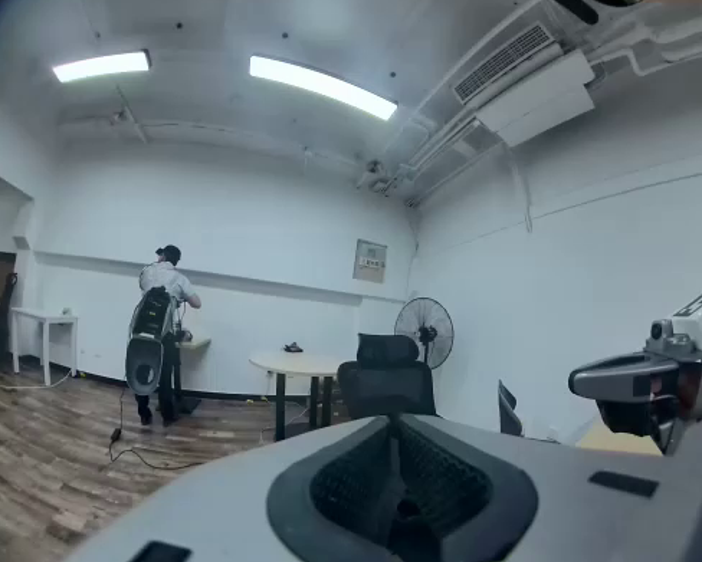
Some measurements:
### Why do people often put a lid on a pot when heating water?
A lid keeps the heat in, so the water boils faster.

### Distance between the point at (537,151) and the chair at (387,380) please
2.37 metres

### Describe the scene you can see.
You are in a white-walled room with a wood-look floor and two bright lights on the ceiling. A person in a cap stands with their back to you near the far wall, with a few tables around the room. An office chair and a large fan are near the corner, and parts of robotic equipment are close to you.

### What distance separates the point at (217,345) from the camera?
2.35 metres

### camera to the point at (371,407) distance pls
0.82 metres

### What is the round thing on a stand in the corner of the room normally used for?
Blowing air to cool people

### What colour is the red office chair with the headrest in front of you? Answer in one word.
Black

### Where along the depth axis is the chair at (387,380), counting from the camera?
0.95 metres

